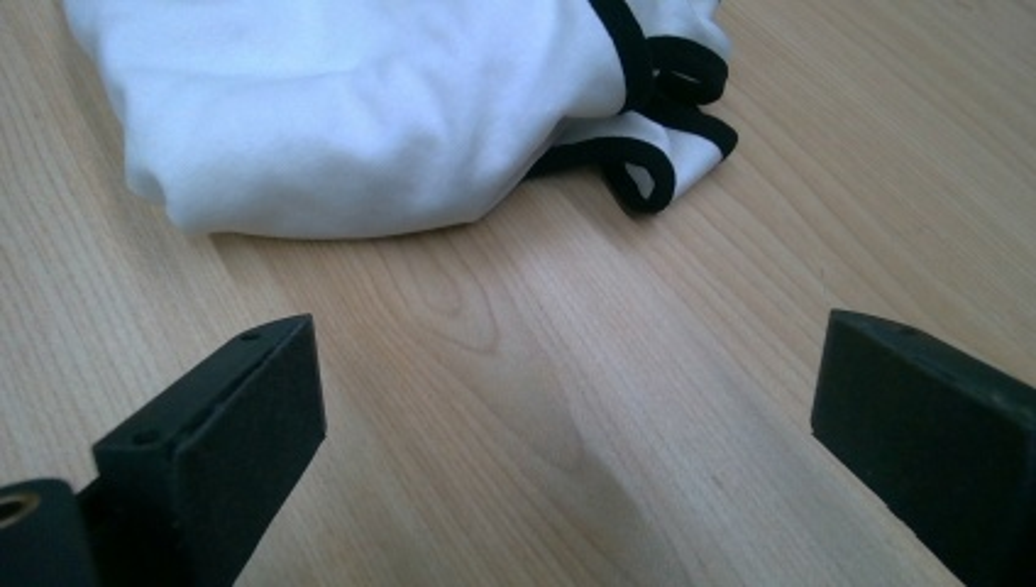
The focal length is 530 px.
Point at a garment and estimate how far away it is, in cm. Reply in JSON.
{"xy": [367, 111], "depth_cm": 12.5}
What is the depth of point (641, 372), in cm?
14.3
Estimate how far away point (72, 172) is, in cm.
14.2
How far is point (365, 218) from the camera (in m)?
0.136
